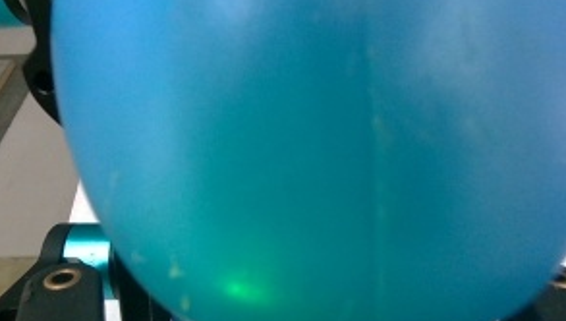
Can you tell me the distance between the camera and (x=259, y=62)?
4.6cm

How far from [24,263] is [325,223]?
432mm

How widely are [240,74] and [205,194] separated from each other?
15 millimetres

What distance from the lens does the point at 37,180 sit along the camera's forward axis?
1.047 meters

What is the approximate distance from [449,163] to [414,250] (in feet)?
0.036

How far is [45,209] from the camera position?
3.222ft

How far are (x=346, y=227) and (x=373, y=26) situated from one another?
23 millimetres

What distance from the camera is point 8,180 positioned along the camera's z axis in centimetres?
104.1

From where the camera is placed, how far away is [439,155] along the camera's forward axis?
0.051 metres

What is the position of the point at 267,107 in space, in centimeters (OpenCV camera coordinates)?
(-0.2, -0.6, 4.7)

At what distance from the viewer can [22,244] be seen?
0.908 metres

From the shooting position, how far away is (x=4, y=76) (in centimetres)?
134.9

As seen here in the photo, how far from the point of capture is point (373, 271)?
0.051 meters

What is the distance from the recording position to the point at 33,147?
113.1 centimetres

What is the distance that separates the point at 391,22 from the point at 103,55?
0.034m

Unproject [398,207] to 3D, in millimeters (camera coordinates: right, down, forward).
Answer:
(13, 6, 50)

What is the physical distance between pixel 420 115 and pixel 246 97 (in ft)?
0.064

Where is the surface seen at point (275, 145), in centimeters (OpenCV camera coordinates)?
(-0.1, -0.2, 4.8)
